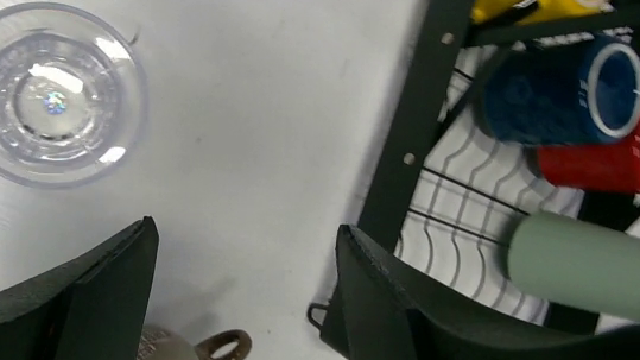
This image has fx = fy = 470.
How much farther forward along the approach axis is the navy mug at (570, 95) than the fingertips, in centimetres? 19.0 centimetres
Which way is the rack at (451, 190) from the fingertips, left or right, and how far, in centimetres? right: 17.5 centimetres
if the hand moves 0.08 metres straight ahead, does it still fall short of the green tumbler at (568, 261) yes
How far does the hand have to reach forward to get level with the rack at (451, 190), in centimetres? 18.1 centimetres
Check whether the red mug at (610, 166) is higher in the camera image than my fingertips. yes
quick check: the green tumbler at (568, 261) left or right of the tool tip right
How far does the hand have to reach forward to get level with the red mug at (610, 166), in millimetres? 182 millimetres
